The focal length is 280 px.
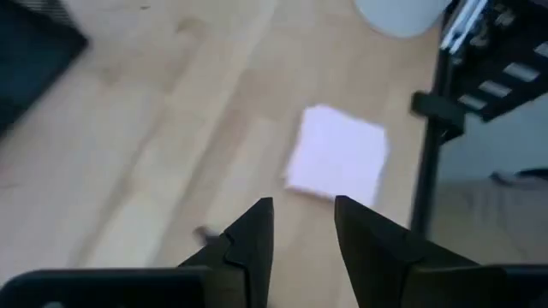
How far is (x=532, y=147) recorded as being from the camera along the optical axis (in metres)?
0.967

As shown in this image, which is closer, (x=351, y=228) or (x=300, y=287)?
(x=351, y=228)

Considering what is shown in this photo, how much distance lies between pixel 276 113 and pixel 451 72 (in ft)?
0.677

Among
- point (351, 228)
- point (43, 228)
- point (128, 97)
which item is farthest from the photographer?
point (128, 97)

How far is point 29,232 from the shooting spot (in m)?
0.190

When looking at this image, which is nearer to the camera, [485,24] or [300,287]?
[300,287]

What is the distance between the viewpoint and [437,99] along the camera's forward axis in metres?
0.276

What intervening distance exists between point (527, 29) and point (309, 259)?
1.361 ft

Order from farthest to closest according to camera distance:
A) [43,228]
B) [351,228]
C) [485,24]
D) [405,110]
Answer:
1. [485,24]
2. [405,110]
3. [43,228]
4. [351,228]

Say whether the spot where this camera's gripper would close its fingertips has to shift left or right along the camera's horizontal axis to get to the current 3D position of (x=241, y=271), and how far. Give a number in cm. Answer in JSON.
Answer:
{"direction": "left", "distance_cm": 1.7}

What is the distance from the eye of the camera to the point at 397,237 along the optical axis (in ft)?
0.231

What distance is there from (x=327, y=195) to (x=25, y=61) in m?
0.267

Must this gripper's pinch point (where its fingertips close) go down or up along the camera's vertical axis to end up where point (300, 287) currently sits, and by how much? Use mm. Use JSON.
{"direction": "down", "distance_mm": 78}

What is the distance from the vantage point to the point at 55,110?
0.219m

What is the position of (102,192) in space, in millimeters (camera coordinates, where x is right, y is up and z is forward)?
(-130, -27, 205)

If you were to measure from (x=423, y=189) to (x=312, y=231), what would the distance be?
0.113 metres

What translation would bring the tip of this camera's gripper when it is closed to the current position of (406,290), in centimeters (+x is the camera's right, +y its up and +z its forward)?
(1.8, -0.9, -5.1)

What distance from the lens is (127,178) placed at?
211 mm

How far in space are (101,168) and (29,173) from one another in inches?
1.91

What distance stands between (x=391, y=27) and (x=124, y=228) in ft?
1.039

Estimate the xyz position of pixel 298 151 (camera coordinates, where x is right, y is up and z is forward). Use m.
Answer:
(0.018, 0.004, 0.229)

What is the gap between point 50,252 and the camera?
188mm

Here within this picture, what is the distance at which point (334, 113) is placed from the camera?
24.7 centimetres

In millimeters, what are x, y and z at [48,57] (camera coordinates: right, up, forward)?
(-188, 82, 226)

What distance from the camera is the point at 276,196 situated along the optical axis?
225 mm

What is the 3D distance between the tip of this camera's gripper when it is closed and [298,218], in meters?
0.117

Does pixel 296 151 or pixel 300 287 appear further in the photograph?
pixel 296 151
